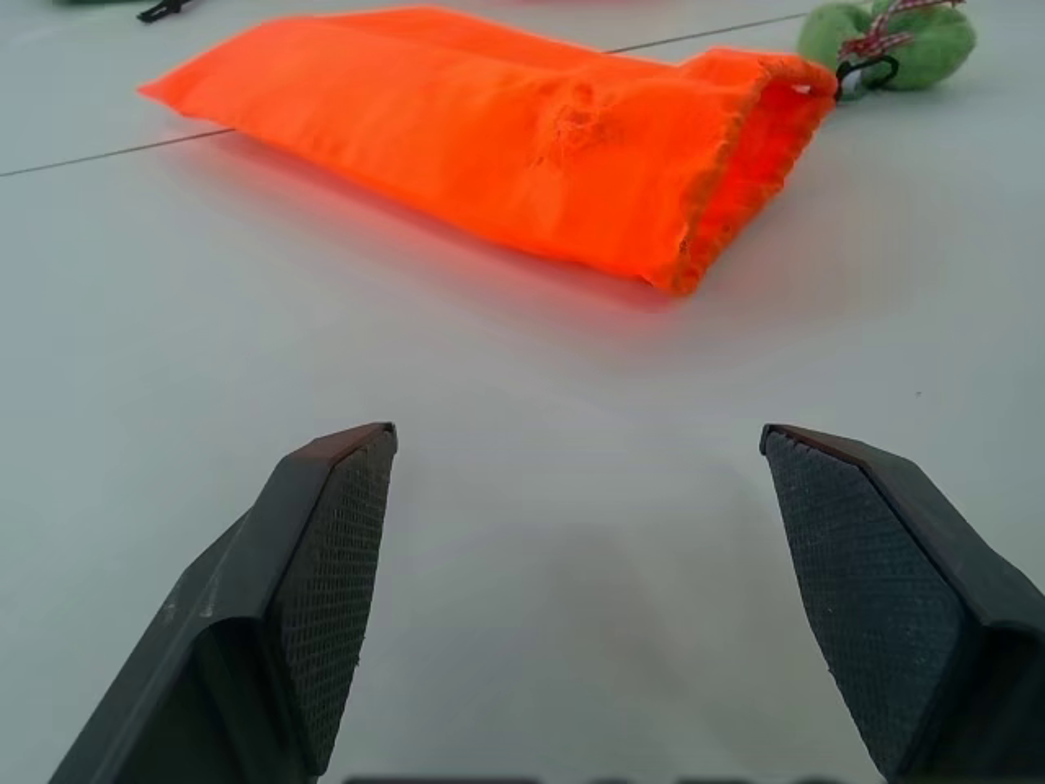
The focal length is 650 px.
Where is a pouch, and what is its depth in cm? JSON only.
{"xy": [523, 133], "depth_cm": 18.4}
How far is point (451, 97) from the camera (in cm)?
19.6
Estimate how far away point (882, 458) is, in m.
0.079
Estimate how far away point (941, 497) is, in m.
0.072
